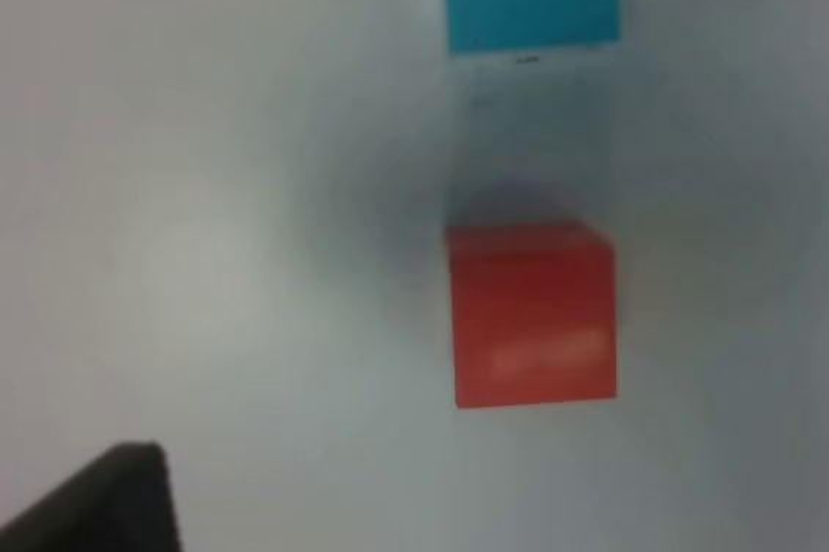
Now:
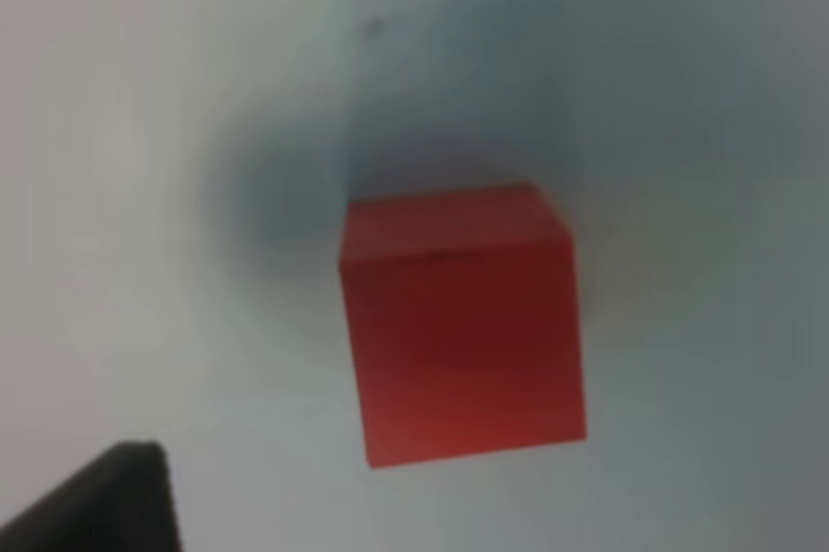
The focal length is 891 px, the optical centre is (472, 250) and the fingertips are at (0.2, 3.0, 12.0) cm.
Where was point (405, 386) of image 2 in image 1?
[489, 347]
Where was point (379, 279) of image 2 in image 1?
[477, 269]
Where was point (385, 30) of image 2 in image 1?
[486, 108]
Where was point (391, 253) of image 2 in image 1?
[487, 250]
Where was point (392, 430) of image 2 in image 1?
[476, 380]
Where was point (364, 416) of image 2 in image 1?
[457, 367]
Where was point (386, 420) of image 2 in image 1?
[473, 371]
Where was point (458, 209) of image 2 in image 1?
[529, 233]
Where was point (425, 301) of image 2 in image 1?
[508, 286]
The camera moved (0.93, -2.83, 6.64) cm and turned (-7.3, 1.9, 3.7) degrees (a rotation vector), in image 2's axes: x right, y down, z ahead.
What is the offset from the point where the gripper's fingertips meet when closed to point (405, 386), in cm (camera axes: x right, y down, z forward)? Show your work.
Match in image 1: (489, 347)
Lens distortion: small
Without the rotation = (489, 347) rotated by (7.3, -1.9, -3.7) degrees = (462, 233)
Disparity in y = 233 - 386 = -153 px
Pixels from centre = 233 - 250 = -17 px
Depth = (focal length * move down - pixels from centre * move ahead) / disparity = (891 * (-2.83) - (-17) * 6.64) / (-153) = (-2521.53 - (-112.88)) / (-153) = -2408.65 / (-153) = 15.7 cm
Right of the camera = (x - centre x) * depth / focal length = (405 - 472) * 15.7 / 891 = -1.2 cm
Down from the camera = (y - centre y) * depth / focal length = (386 - 250) * 15.7 / 891 = 2.4 cm
From the fingertips = (right, down, depth) - fingertips = (-1.2, 2.4, 15.7) - (0.2, 3.0, 12.0) = (-1.4, -0.6, 3.7) cm
Between the fingers? no
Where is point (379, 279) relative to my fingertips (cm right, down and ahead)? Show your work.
Match in image 1: (477, 269)
Lens distortion: small
Without the rotation = (477, 269) rotated by (7.3, -1.9, -3.7) degrees = (445, 156)
Disparity in y = 156 - 279 = -123 px
Pixels from centre = 156 - 250 = -94 px
Depth = (focal length * move down - pixels from centre * move ahead) / disparity = (891 * (-2.83) - (-94) * 6.64) / (-123) = (-2521.53 - (-624.16)) / (-123) = -1897.37 / (-123) = 15.4 cm
Right of the camera = (x - centre x) * depth / focal length = (379 - 472) * 15.4 / 891 = -1.6 cm
Down from the camera = (y - centre y) * depth / focal length = (279 - 250) * 15.4 / 891 = 0.5 cm
From the fingertips = (right, down, depth) - fingertips = (-1.6, 0.5, 15.4) - (0.2, 3.0, 12.0) = (-1.8, -2.5, 3.4) cm
Between the fingers? no
